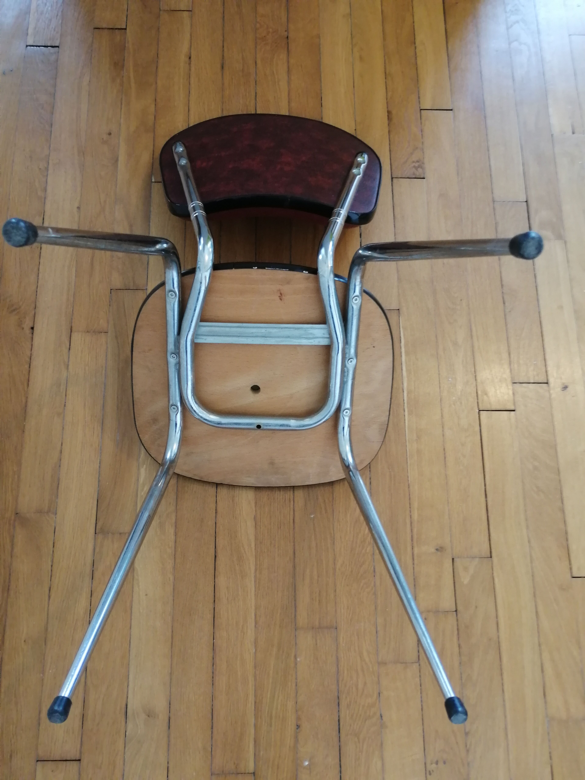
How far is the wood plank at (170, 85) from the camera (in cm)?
132.9
